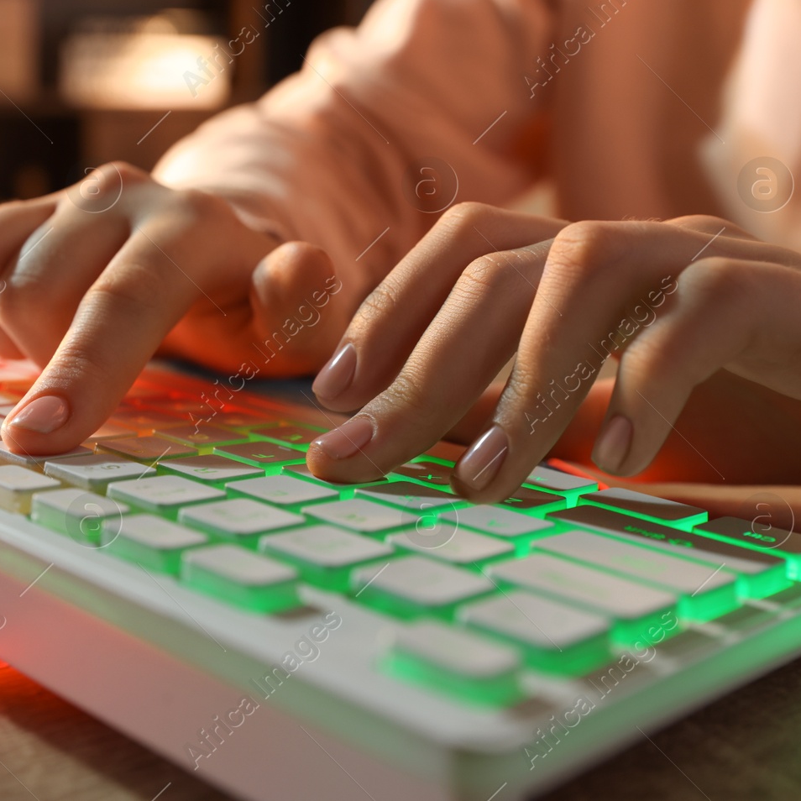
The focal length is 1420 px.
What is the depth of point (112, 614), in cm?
18.9
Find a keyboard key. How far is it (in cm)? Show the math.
Position in the image: (685, 546)
Edges: (551, 514), (787, 581)
Apparent size = sqrt((787 - 551)^2 + (581 - 514)^2) = 245 px
True size: about 3.5 cm
Distance = focal length * true size / apparent size = 1420 * 3.5 / 245 = 20.3 cm
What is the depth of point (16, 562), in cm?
20.2
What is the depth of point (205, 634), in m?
0.180
